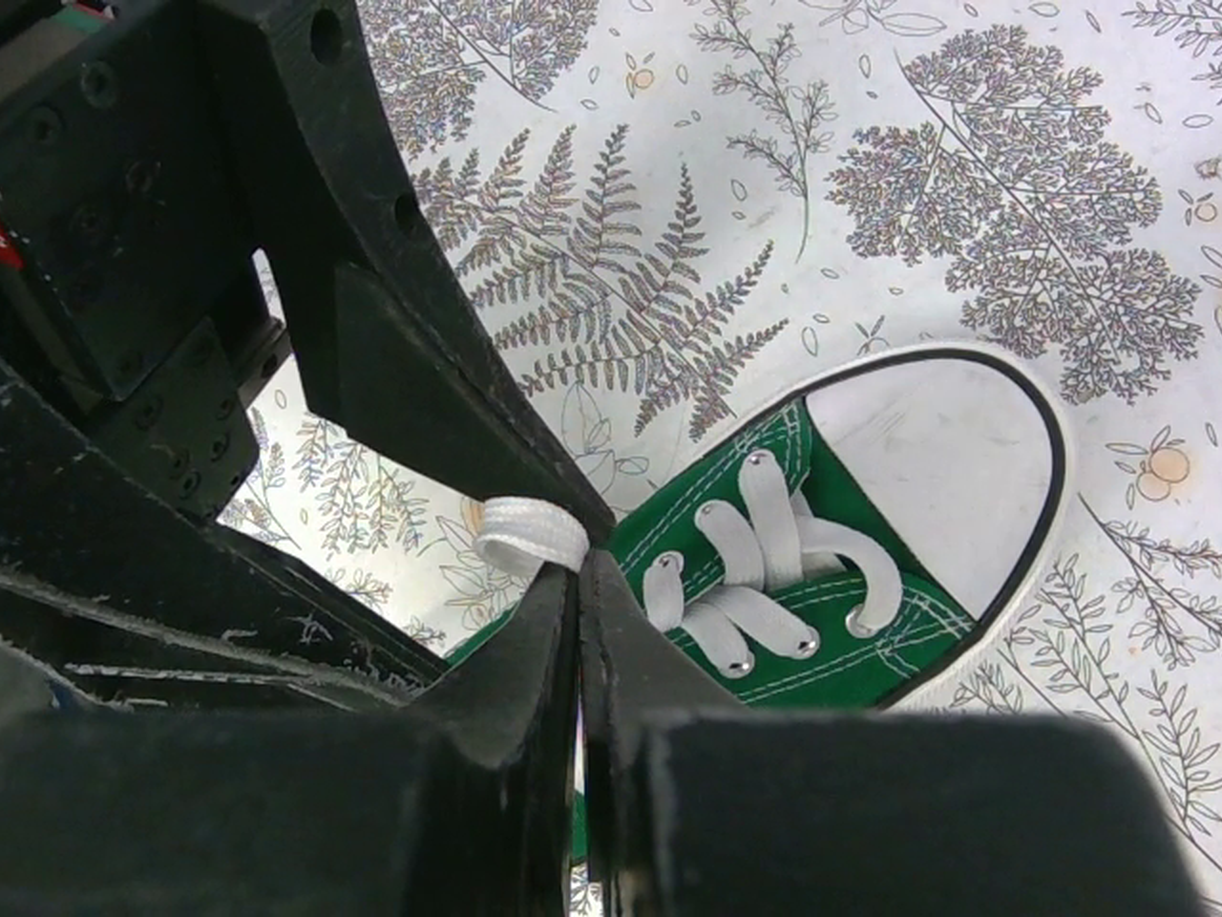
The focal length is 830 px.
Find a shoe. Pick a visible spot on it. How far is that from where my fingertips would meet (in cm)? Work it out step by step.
Where the fingertips would meet: at (579, 569), depth ≈ 14.9 cm
Shoe: at (831, 554), depth ≈ 20.8 cm
Forward = object depth - fingertip depth = 20.8 - 14.9 = 5.9 cm
Right of the fingertips ≈ 6.3 cm
Down from the fingertips ≈ 0.4 cm
Total distance = sqrt(forward^2 + right^2 + down^2) = sqrt(5.9^2 + 6.3^2 + 0.4^2) = 8.6 cm
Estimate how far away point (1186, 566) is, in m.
0.226
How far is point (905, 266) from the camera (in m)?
0.261
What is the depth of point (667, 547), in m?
0.219
